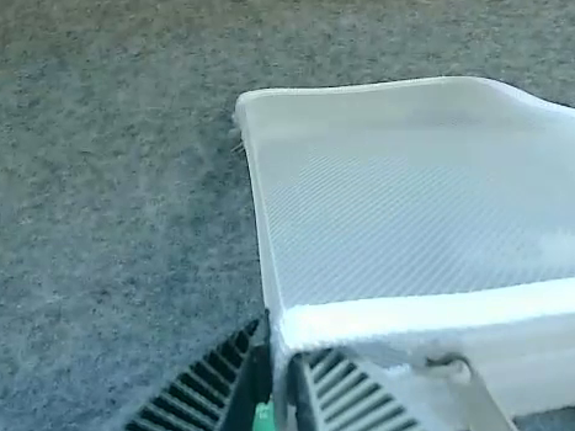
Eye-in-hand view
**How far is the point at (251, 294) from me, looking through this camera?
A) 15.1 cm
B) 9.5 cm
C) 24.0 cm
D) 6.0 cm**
C)

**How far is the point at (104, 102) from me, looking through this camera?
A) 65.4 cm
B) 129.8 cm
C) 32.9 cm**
C)

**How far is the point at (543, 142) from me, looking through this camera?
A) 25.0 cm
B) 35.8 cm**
A)

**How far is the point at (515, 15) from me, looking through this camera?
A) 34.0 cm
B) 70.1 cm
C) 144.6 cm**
A)

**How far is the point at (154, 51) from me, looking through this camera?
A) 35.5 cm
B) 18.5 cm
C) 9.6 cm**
A)

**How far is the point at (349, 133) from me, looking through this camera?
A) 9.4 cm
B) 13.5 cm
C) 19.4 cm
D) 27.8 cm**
D)

